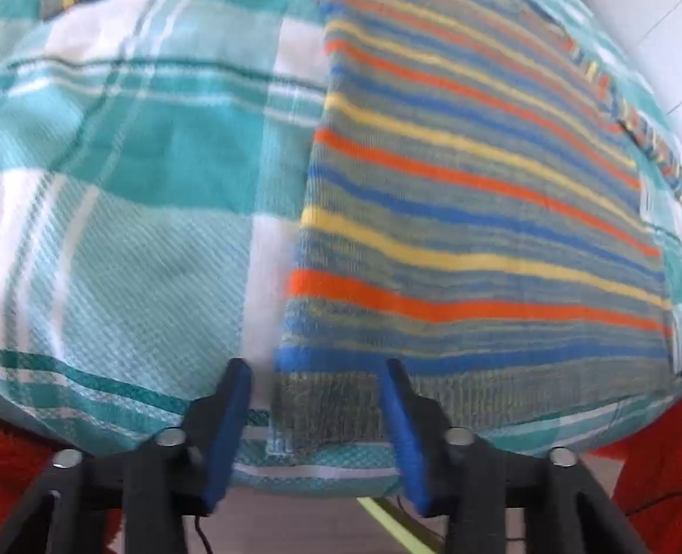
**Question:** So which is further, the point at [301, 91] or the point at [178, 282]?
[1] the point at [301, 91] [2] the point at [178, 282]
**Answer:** 1

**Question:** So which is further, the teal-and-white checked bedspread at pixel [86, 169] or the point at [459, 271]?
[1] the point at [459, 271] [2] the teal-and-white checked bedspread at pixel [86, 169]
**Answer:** 1

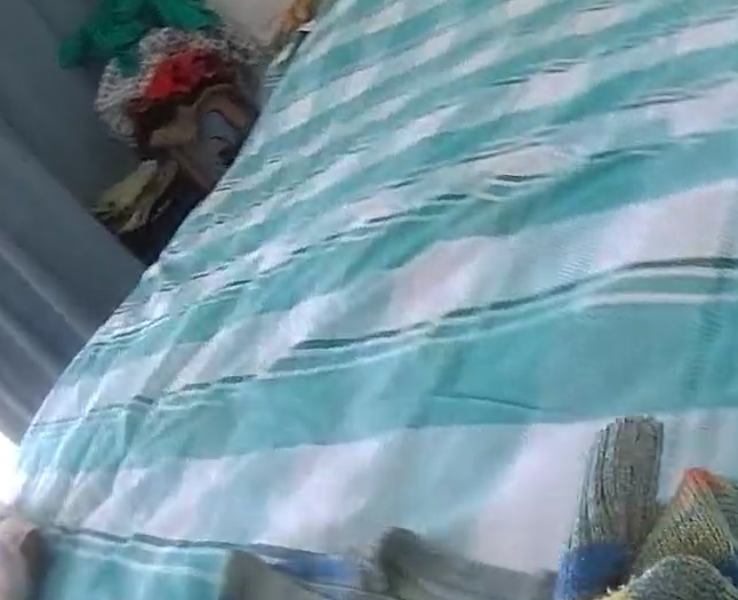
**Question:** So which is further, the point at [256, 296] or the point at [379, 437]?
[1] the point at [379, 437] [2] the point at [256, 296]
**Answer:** 2

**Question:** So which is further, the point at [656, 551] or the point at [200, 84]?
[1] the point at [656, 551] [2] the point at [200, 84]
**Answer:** 2

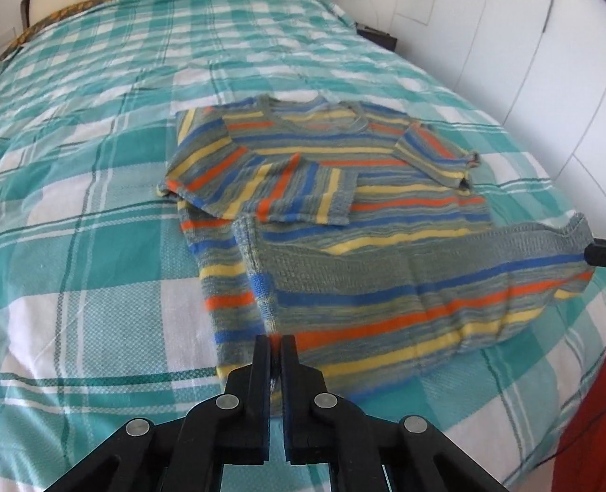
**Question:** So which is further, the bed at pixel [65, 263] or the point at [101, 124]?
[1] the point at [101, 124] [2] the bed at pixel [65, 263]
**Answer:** 1

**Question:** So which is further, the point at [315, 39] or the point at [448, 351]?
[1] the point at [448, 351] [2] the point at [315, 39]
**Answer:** 2

